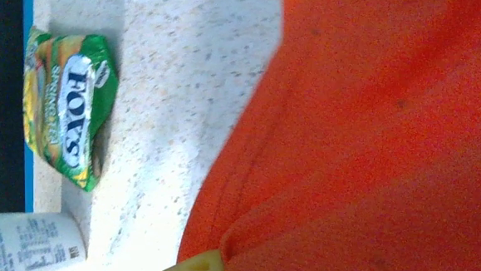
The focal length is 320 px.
On which side should I place a label so it stays clear of the snack packet at pixel (66, 123), left or right? right
Would a gripper nudging the cup straight to the image's closest side edge push it left or right? left
From the camera's view, which side of the gripper is the cup not on, left or right? right
Would the snack packet at pixel (66, 123) be cut away before the middle if you cropped the photo bit by bit from its left side? yes
